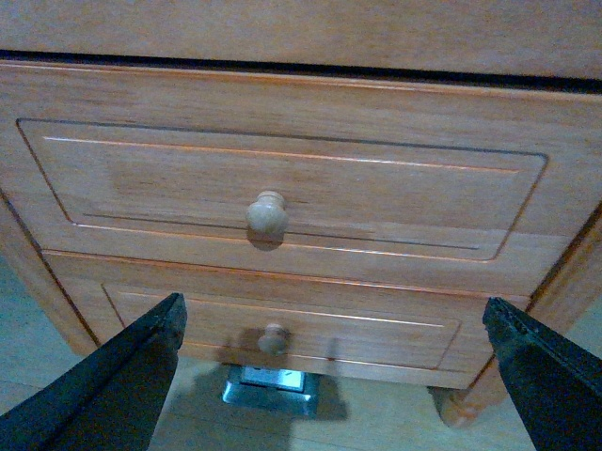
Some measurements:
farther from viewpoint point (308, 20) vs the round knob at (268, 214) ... the round knob at (268, 214)
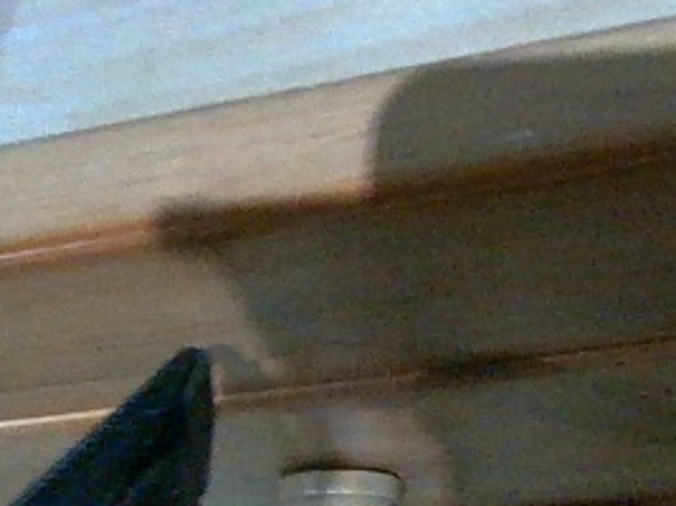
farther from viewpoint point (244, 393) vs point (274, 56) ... point (274, 56)
